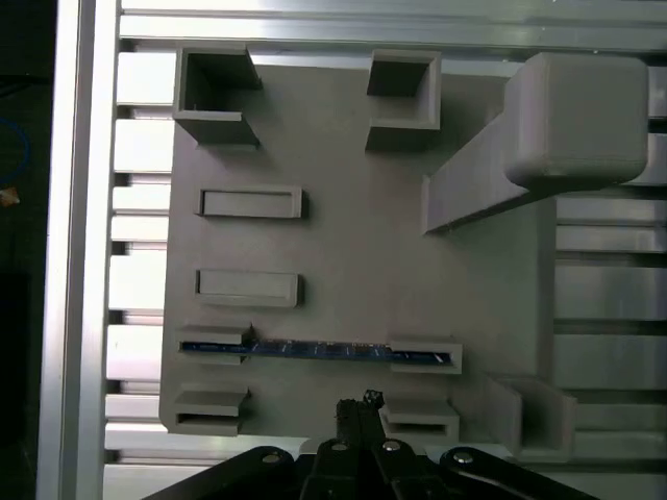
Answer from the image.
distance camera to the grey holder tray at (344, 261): 22.8cm.
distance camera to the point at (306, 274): 22.8cm.
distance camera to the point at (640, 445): 23.5cm.
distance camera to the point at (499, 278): 22.9cm.
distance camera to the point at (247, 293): 21.9cm.
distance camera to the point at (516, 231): 23.0cm.
